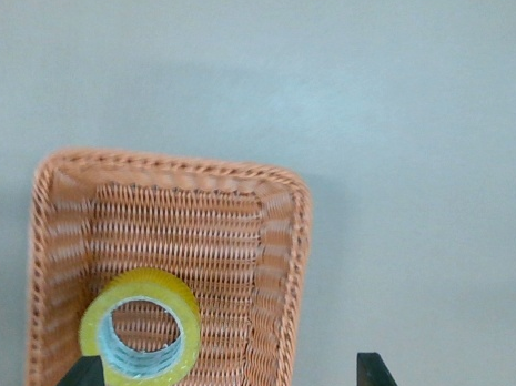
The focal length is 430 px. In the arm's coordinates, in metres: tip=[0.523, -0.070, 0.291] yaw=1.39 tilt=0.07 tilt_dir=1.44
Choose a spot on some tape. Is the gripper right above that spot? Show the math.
Tape: at (134, 372)
Spot straight below the gripper: (225, 233)
Gap right in the picture ≈ -0.091 m
Gap up in the picture ≈ -0.126 m
Picture right, in the arm's axes = (cos(yaw), sin(yaw)) = (cos(1.39), sin(1.39)) = (0.180, 0.984)
Picture up, in the arm's axes = (-sin(yaw), cos(yaw)) = (-0.984, 0.180)
Move = gap right * picture right + gap up * picture up = -0.091 * (0.180, 0.984) + (-0.126) * (-0.984, 0.180) = (0.108, -0.112) m
Goal = tip + move = (0.523, -0.070) + (0.108, -0.112) = (0.631, -0.182) m
Length of the move = sqrt(0.108^2 + (-0.112)^2) = 0.156 m
Lined up (within 0.02 m)? 0.156 >= 0.02, so no
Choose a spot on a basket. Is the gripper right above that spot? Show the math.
Basket: at (225, 225)
Spot straight below the gripper: (225, 233)
Gap right in the picture ≈ 0.001 m
Gap up in the picture ≈ 0.008 m
Picture right, in the arm's axes = (cos(yaw), sin(yaw)) = (cos(1.39), sin(1.39)) = (0.180, 0.984)
Picture up, in the arm's axes = (-sin(yaw), cos(yaw)) = (-0.984, 0.180)
Move = gap right * picture right + gap up * picture up = 0.001 * (0.180, 0.984) + 0.008 * (-0.984, 0.180) = (-0.008, 0.002) m
Goal = tip + move = (0.523, -0.070) + (-0.008, 0.002) = (0.515, -0.068) m
Length of the move = sqrt((-0.008)^2 + 0.002^2) = 0.008 m
Lined up (within 0.02 m)? 0.008 < 0.02, so yes
